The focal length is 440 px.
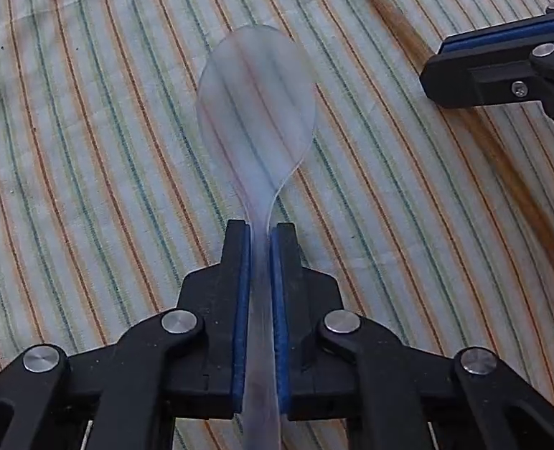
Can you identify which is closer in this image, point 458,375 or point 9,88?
point 458,375

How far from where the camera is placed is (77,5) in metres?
0.133

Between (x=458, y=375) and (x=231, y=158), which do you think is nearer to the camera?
(x=458, y=375)

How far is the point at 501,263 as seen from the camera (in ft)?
0.462

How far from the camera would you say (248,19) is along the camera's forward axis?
14.0 cm

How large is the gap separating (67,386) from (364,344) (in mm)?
56

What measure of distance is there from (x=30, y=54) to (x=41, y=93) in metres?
0.017

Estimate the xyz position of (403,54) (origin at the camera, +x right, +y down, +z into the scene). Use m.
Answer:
(0.046, -0.059, 0.146)

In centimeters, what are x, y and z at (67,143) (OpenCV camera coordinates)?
(-6.6, -2.3, 12.7)

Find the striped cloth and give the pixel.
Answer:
[40, 29]

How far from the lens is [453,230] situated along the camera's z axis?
140mm

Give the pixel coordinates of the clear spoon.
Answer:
(259, 108)

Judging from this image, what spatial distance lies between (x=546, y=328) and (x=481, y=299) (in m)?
0.034

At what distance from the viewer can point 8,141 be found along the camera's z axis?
0.124 meters

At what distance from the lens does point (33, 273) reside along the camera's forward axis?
0.121m

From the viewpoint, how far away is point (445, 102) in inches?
5.39

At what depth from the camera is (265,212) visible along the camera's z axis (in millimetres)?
132

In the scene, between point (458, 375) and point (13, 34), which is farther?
point (13, 34)

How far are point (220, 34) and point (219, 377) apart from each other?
0.110m
